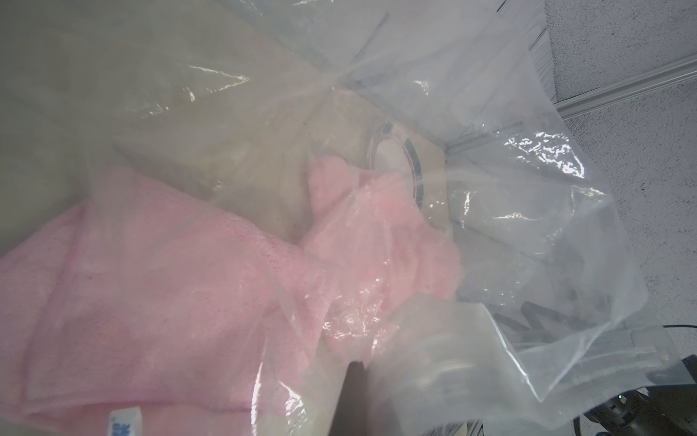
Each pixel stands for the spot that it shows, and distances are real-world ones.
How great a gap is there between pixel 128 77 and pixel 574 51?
2.326 feet

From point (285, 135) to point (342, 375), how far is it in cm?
25.4

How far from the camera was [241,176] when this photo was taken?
0.247m

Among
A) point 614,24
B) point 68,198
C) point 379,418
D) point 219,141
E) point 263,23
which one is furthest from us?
point 614,24

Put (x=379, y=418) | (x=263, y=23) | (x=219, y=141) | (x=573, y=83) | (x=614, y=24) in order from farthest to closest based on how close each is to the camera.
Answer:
(x=573, y=83), (x=614, y=24), (x=263, y=23), (x=219, y=141), (x=379, y=418)

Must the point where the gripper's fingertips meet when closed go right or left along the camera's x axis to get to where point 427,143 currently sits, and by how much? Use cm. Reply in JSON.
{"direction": "right", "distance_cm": 19.5}

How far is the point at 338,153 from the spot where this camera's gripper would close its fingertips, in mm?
305

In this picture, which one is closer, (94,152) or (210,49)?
(94,152)

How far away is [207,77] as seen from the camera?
229mm

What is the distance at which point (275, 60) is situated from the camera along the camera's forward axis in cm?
29.1

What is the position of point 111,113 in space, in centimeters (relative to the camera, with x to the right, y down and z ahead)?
(-17.6, -7.6, 17.7)

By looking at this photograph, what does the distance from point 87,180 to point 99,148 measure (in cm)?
2.3

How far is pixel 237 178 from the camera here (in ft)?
0.798

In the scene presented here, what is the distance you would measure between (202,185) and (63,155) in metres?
0.080

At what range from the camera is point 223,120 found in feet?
0.778

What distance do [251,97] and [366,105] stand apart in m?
0.225

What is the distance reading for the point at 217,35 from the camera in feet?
0.795

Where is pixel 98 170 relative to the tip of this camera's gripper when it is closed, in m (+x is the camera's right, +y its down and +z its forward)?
(-0.177, -0.086, 0.074)

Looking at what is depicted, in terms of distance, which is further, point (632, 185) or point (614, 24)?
point (632, 185)

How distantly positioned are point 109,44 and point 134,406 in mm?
246

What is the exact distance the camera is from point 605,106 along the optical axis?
0.578m

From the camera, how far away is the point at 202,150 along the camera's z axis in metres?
0.220

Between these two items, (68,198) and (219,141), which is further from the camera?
(219,141)

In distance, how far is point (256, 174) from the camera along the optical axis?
260mm

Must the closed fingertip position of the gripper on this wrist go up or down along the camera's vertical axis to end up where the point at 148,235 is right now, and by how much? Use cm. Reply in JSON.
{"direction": "up", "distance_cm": 4.3}

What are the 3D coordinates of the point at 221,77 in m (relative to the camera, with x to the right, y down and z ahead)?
(-0.130, -0.136, 0.240)

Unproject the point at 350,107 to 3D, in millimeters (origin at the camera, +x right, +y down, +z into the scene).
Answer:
(-4, -179, 395)
